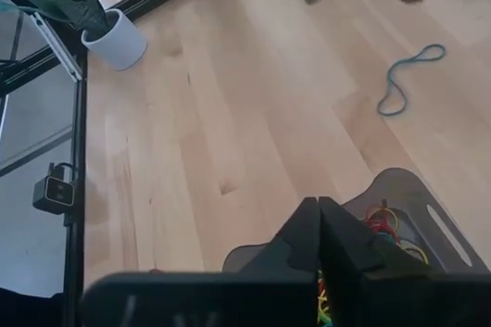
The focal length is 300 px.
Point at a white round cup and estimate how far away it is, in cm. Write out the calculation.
Location: (116, 41)
Edges: (99, 57), (133, 23)
Span in pixels = √((133 - 99)² + (57 - 23)²) = 48 px
Real span ≈ 9.6 cm
Distance from the camera = focal length × real span / span in pixels = 300 × 9.6 / 48 = 60.0 cm
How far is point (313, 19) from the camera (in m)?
0.51
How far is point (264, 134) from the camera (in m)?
0.43
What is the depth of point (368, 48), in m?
0.44
